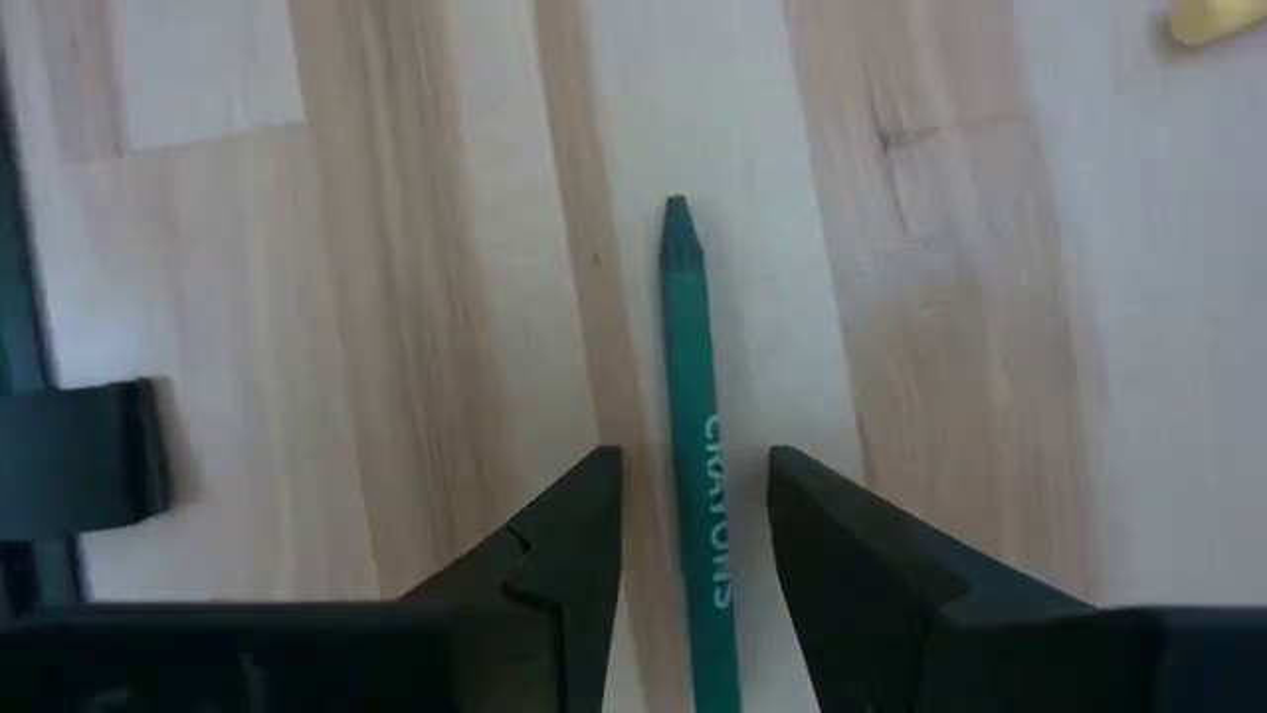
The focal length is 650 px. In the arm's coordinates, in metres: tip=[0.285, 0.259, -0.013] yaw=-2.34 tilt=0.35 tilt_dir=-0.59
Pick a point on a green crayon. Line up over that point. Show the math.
Green crayon: pixel (697, 456)
Where the gripper would land: (699, 470)
Gap right in the picture ≈ 0.000 m
Gap up in the picture ≈ 0.003 m
Picture right, in the arm's axes = (cos(yaw), sin(yaw)) = (cos(-2.34), sin(-2.34)) = (-0.696, -0.718)
Picture up, in the arm's axes = (-sin(yaw), cos(yaw)) = (0.718, -0.696)
Move = gap right × picture right + gap up × picture up = 0.000 × (-0.696, -0.718) + 0.003 × (0.718, -0.696) = (0.002, -0.002) m
Target = tip + move = (0.285, 0.259) + (0.002, -0.002) = (0.287, 0.257) m
Distance to move = √(0.002² + (-0.002)²) = 0.003 m
Lined up already (within 0.02 m)? 0.003 < 0.02, so yes
